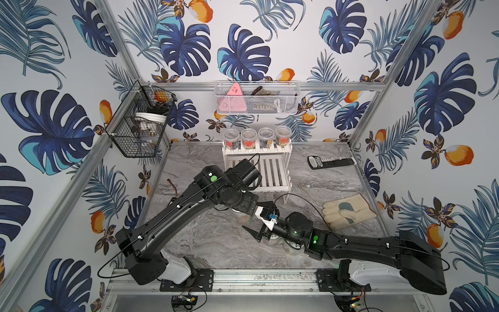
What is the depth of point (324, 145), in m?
1.240
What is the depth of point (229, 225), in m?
0.906
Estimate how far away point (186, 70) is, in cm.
91.8
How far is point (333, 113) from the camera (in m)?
1.104
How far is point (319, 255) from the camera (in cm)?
58.1
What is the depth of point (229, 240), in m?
0.869
